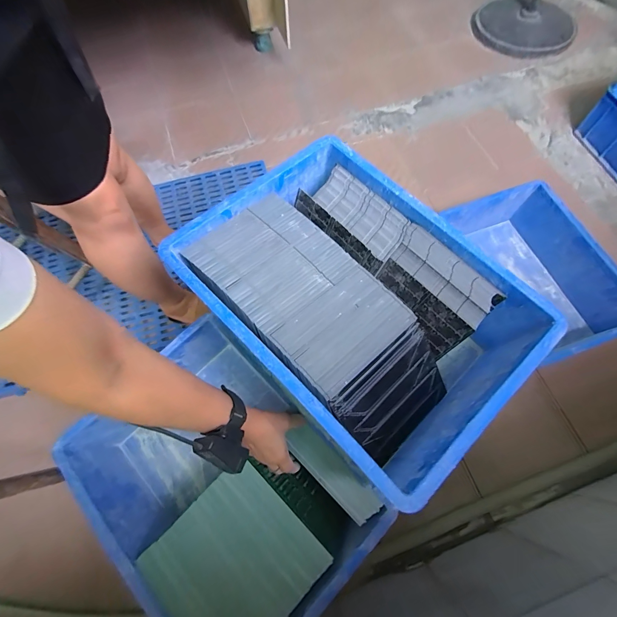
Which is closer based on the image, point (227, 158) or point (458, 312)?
point (458, 312)

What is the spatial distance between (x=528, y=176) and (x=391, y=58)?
3.449 feet

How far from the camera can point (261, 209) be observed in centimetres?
51.2

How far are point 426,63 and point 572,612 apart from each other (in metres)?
2.032

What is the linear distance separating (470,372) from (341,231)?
311 mm

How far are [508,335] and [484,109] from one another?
124.7cm

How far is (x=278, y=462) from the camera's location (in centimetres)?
47.3

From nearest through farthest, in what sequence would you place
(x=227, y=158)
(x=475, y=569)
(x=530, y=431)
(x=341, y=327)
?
(x=341, y=327)
(x=475, y=569)
(x=530, y=431)
(x=227, y=158)

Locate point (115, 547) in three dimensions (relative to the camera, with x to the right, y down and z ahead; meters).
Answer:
(-0.287, 0.356, 0.468)

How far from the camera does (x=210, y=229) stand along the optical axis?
0.491 meters

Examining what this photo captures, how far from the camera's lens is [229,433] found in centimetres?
39.9

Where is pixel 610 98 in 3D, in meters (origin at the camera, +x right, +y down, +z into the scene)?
(1.012, -0.703, 1.054)

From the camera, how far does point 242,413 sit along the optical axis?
426 mm

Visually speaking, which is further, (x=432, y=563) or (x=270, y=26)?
(x=270, y=26)

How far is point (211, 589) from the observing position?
46.4cm

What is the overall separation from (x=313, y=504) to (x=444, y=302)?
0.409m

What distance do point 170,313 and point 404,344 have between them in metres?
0.626

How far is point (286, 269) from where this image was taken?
0.478 meters

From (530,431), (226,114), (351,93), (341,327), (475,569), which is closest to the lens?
(341,327)

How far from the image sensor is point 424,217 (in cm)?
48.7

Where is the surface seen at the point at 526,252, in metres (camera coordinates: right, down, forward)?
(0.697, -0.178, 1.009)

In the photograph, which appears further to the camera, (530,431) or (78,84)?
(530,431)

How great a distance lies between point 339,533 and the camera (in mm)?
522
